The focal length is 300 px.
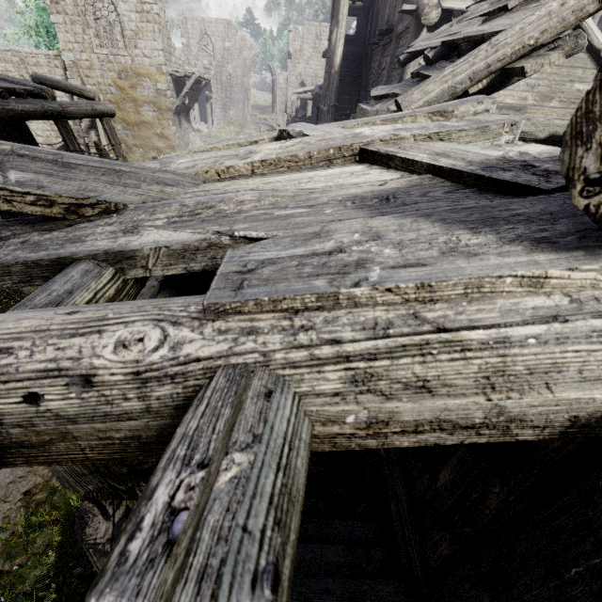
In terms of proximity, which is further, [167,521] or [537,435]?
[537,435]

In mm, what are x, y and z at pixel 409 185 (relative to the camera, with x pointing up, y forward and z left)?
(545, 1424, -514)

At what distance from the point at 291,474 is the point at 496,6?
8328 mm

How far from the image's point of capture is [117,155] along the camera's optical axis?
13.3 meters

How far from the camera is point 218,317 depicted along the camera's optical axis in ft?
2.52

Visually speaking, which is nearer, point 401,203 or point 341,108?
point 401,203

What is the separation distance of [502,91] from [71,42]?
79.1ft

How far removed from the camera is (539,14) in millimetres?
3904

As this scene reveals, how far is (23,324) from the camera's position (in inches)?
32.6

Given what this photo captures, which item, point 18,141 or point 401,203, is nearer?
point 401,203

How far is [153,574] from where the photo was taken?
390mm

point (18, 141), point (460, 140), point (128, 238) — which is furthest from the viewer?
point (18, 141)

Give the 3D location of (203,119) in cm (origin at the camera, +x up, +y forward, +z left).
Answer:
(2498, 4153, 1343)

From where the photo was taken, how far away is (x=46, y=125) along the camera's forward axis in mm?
21484

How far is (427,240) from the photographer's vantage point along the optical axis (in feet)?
2.89

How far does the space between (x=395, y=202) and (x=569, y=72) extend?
1106 cm

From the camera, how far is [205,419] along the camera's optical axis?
580 mm

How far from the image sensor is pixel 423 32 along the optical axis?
32.8 feet

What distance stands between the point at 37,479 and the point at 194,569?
21.2 ft

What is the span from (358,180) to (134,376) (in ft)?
4.61

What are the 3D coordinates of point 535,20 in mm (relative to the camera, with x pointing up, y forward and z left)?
(3642, 3904, -3044)

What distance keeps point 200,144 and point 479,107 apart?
28.4 metres

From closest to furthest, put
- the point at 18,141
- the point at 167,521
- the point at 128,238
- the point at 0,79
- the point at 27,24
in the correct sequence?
the point at 167,521 < the point at 128,238 < the point at 0,79 < the point at 18,141 < the point at 27,24
